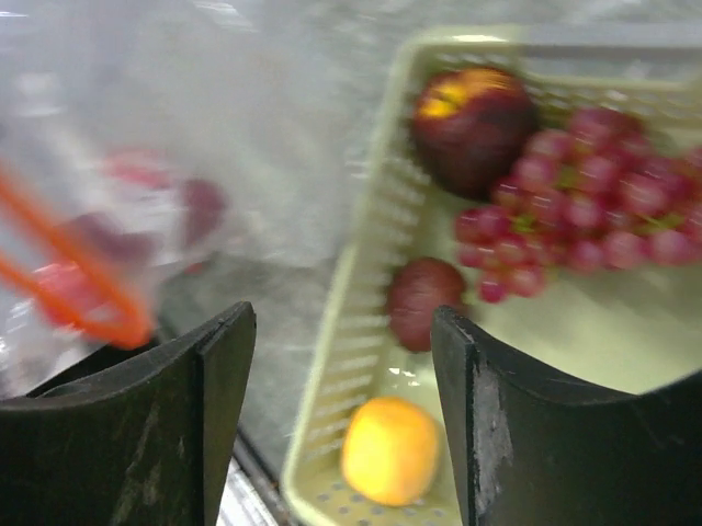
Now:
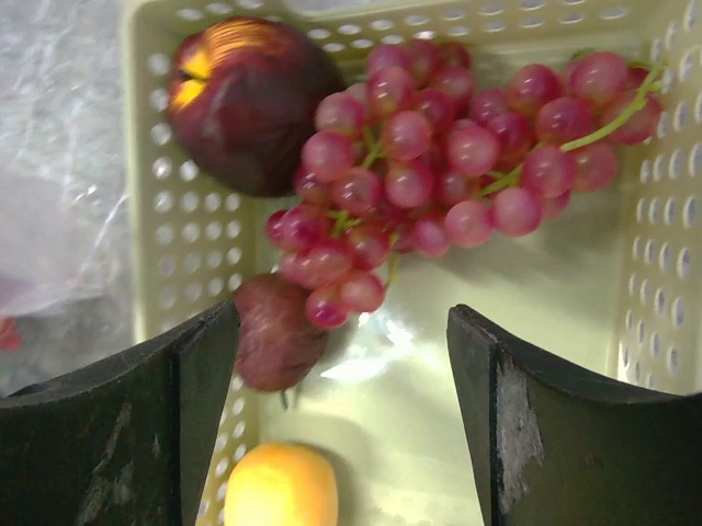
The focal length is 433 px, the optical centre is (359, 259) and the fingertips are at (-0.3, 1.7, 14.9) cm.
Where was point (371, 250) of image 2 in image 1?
[541, 252]
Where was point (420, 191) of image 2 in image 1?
[594, 217]
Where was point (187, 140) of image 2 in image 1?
[424, 141]
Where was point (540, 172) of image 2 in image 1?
[698, 223]
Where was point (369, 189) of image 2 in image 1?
[557, 205]
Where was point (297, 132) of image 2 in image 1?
[506, 153]
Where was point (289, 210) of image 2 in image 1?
[482, 208]
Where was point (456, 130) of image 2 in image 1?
[630, 179]
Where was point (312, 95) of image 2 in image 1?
[520, 132]
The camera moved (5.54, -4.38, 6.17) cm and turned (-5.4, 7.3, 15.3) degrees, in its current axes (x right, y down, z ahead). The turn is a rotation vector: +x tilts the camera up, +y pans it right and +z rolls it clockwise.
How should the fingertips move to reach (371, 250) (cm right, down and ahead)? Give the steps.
Match in image 1: (541, 252)
Lens distortion: small
With the camera's turn undone = (541, 252) rotated by (5.4, -7.3, -15.3) degrees = (468, 173)
Parallax in x = 468 − 371 = 97 px
Pixels from centre = 468 − 359 = 109 px
Depth = (focal length × move right − pixels from centre × move ahead) / parallax = (433 × 5.54 − 109 × 6.17) / 97 = (2398.82 − 672.53) / 97 = 1726.29 / 97 = 17.8 cm
Right of the camera = (x − centre x) × depth / focal length = (371 − 359) × 17.8 / 433 = 0.5 cm
Down from the camera = (y − centre y) × depth / focal length = (250 − 259) × 17.8 / 433 = -0.4 cm
From the fingertips = (right, down, depth) − fingertips = (0.5, -0.4, 17.8) − (-0.3, 1.7, 14.9) = (0.8, -2.1, 2.9) cm
Is that point where the fingertips would close? no
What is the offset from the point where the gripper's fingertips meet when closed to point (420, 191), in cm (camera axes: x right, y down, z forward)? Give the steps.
Match in image 1: (594, 217)
Lens distortion: small
With the camera's turn undone = (594, 217) rotated by (5.4, -7.3, -15.3) degrees = (508, 128)
Parallax in x = 508 − 420 = 88 px
Pixels from centre = 508 − 359 = 149 px
Depth = (focal length × move right − pixels from centre × move ahead) / parallax = (433 × 5.54 − 149 × 6.17) / 88 = (2398.82 − 919.33) / 88 = 1479.49 / 88 = 16.8 cm
Right of the camera = (x − centre x) × depth / focal length = (420 − 359) × 16.8 / 433 = 2.4 cm
Down from the camera = (y − centre y) × depth / focal length = (191 − 259) × 16.8 / 433 = -2.6 cm
From the fingertips = (right, down, depth) − fingertips = (2.4, -2.6, 16.8) − (-0.3, 1.7, 14.9) = (2.7, -4.3, 1.9) cm
Is that point where the fingertips would close? no
